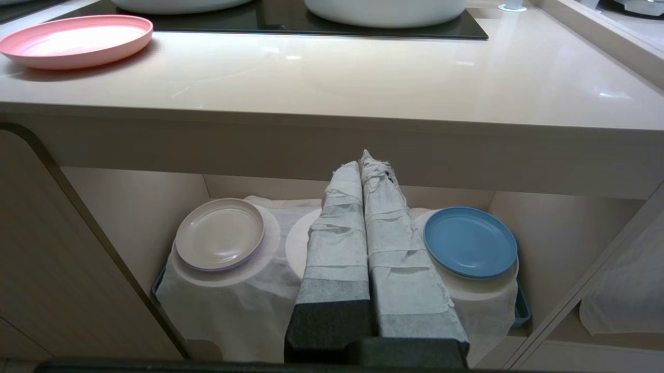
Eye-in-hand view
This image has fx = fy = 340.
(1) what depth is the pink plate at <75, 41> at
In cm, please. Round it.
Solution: Estimated at 53 centimetres.
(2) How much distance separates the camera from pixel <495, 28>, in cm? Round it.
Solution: The depth is 59 centimetres.
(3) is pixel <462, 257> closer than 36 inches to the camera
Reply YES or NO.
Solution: YES.
